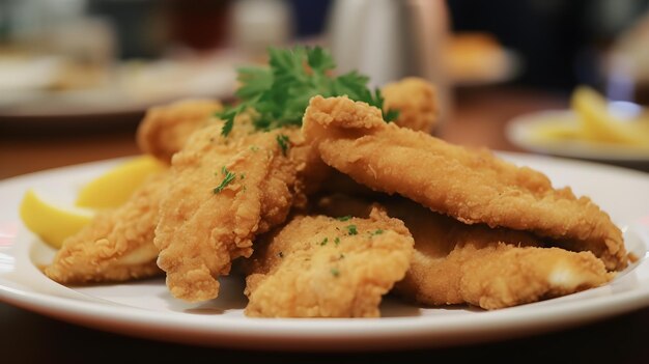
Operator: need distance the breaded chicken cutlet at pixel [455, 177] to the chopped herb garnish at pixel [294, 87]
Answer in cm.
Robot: 9.0 cm
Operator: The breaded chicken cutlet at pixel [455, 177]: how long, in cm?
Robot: 12.5 cm
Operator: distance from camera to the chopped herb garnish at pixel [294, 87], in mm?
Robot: 485 mm
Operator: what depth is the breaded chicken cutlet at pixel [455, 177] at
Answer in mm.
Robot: 429 mm
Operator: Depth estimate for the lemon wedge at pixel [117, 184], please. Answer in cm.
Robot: 54.2 cm
